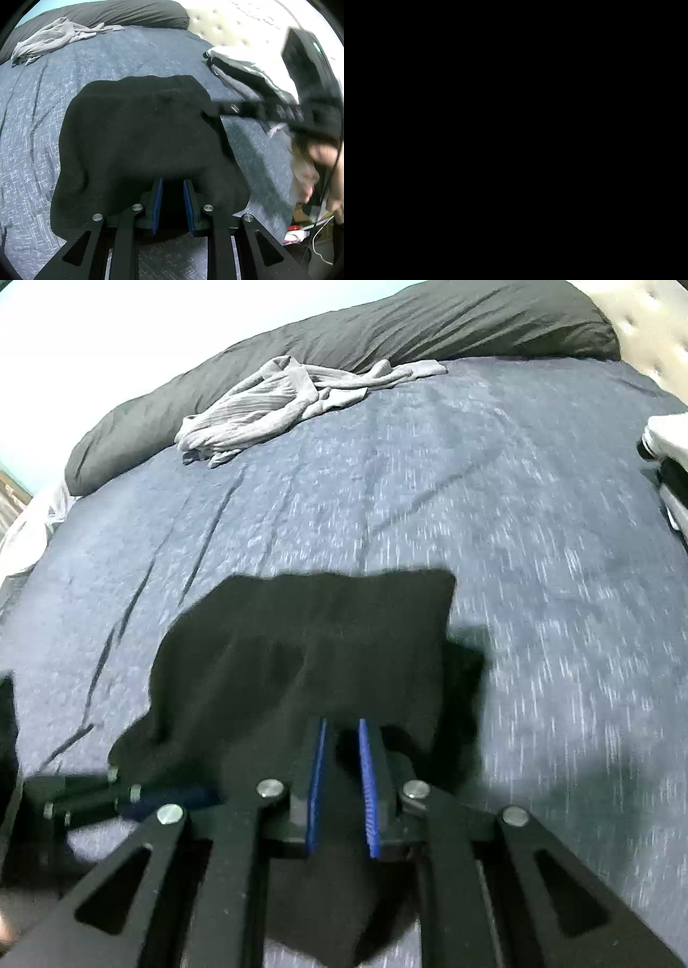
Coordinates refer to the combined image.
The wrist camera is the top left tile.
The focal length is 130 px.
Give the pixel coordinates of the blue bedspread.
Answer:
[32, 120]

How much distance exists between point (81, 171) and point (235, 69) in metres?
0.45

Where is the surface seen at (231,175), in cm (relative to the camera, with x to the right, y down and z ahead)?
(7.5, 3.6, 15.6)

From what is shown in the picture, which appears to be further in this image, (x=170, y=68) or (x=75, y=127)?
(x=170, y=68)

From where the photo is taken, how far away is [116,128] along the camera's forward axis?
0.13 m

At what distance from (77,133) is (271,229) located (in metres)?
0.36

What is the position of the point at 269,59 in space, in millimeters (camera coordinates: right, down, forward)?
(475, -437, 413)

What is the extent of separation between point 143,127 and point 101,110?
0.05 metres

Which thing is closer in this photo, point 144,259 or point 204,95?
point 144,259

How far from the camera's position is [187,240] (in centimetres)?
13.8

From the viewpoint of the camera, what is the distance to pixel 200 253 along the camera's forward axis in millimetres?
131

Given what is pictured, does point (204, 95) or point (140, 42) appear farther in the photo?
point (140, 42)

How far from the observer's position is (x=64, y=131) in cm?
10.8

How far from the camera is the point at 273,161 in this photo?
0.28 meters

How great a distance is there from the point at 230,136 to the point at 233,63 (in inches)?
9.88

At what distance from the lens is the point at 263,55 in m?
0.42

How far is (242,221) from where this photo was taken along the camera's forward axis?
6.3cm

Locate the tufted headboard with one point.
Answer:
(225,24)

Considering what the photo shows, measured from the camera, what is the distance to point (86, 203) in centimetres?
10.2

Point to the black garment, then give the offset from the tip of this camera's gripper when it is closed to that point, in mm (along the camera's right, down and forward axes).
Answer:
(137, 137), offset (-36, -45, 3)
